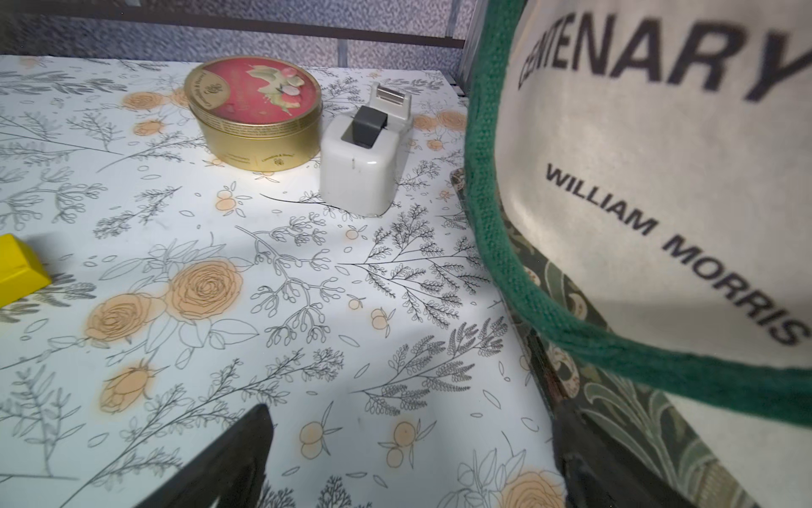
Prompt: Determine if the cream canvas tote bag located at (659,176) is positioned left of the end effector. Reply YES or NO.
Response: NO

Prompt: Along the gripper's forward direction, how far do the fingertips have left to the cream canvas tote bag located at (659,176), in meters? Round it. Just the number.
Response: 0.02

